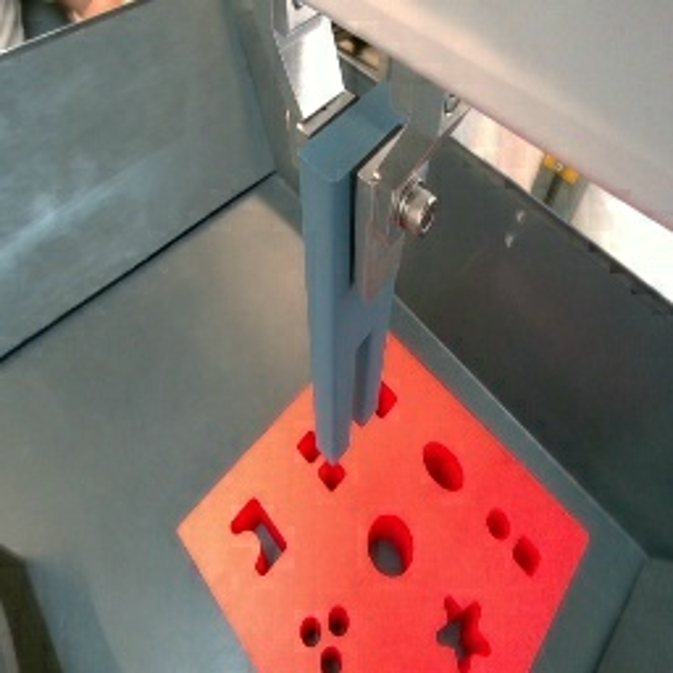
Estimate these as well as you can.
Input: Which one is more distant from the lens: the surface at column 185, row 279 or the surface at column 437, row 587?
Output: The surface at column 185, row 279.
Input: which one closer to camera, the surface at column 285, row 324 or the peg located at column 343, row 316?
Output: The peg located at column 343, row 316.
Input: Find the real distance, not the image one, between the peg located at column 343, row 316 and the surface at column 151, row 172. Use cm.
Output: ~41.1 centimetres.
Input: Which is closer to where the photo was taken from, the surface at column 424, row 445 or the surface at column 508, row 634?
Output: The surface at column 508, row 634.
